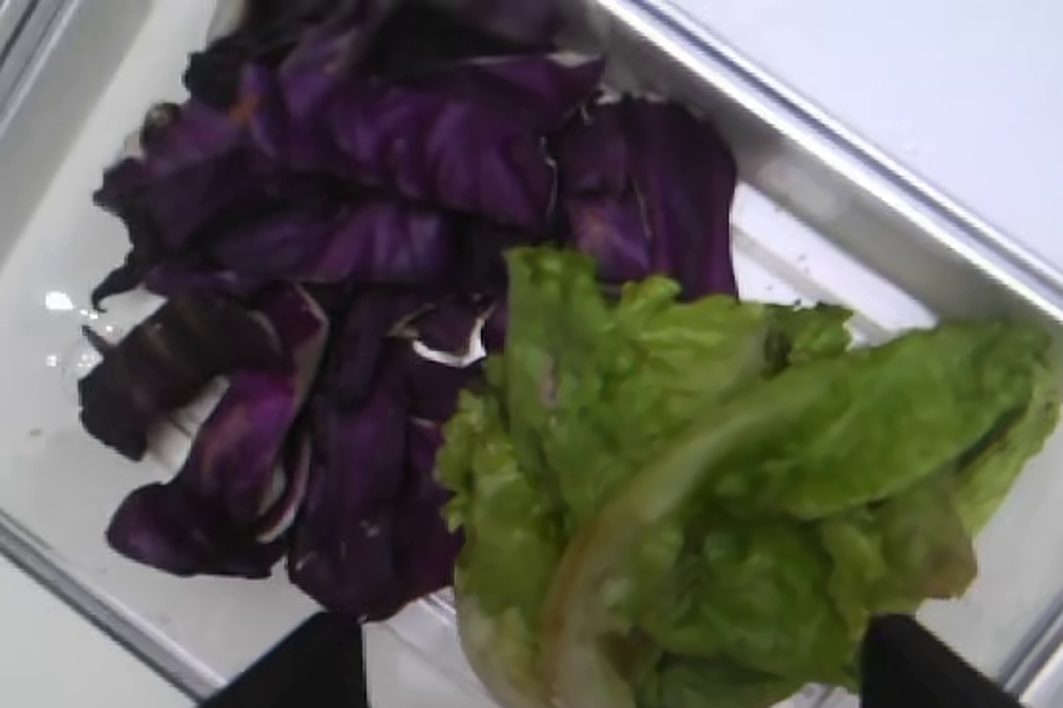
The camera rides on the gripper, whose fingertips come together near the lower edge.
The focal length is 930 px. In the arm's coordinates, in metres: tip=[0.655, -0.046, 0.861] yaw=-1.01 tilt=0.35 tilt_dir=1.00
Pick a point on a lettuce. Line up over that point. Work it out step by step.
Lettuce: at (733, 506)
Where the gripper would land: (654, 596)
Offset right in the picture ≈ 0.014 m
Offset up in the picture ≈ 0.017 m
Picture right, in the arm's axes = (cos(yaw), sin(yaw)) = (cos(-1.01), sin(-1.01)) = (0.532, -0.847)
Picture up, in the arm's axes = (-sin(yaw), cos(yaw)) = (0.847, 0.532)
Move = offset right × picture right + offset up × picture up = 0.014 × (0.532, -0.847) + 0.017 × (0.847, 0.532) = (0.022, -0.003) m
Goal = tip + move = (0.655, -0.046) + (0.022, -0.003) = (0.677, -0.049) m
Distance to move = √(0.022² + (-0.003)²) = 0.022 m
Lined up before the move (within 0.02 m)? 0.022 ≥ 0.02, so no
